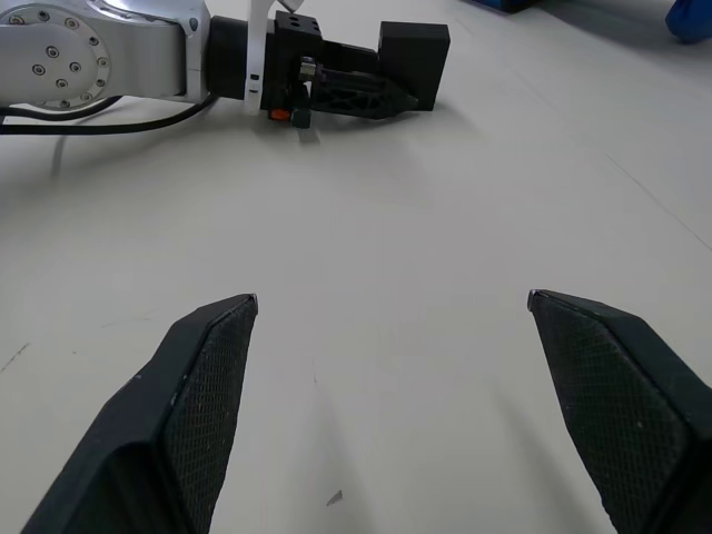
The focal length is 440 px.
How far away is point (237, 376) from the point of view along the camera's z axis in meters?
0.089

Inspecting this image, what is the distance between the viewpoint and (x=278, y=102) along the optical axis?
29.1 cm

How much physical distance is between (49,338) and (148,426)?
176mm

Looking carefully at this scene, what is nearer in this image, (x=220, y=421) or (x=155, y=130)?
(x=220, y=421)

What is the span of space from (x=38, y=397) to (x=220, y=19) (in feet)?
0.771

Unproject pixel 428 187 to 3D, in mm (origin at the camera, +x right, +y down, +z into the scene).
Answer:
(48, -48, 269)

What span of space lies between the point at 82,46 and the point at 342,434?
24.8 centimetres

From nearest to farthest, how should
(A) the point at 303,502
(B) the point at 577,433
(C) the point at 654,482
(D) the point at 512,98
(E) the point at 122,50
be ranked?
(C) the point at 654,482
(B) the point at 577,433
(A) the point at 303,502
(E) the point at 122,50
(D) the point at 512,98

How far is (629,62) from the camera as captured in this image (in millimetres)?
401

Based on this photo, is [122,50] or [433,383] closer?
[433,383]

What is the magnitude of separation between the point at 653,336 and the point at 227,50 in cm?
27.9

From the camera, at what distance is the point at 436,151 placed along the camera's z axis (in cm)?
29.3

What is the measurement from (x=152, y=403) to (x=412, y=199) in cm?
21.9

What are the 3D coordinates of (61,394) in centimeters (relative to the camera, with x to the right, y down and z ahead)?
(-11.9, 5.3, 17.9)

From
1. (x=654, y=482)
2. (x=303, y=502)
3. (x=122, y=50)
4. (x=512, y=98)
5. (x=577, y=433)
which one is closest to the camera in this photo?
(x=654, y=482)

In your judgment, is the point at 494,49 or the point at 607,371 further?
the point at 494,49

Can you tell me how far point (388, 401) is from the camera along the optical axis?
177mm

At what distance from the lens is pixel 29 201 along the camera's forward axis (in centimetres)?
25.5

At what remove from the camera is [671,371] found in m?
0.065

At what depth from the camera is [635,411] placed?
2.59 inches

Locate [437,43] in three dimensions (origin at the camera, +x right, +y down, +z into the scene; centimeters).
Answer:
(5.8, -14.7, 29.1)

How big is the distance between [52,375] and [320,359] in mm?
114

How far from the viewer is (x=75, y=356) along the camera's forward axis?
19.0 centimetres
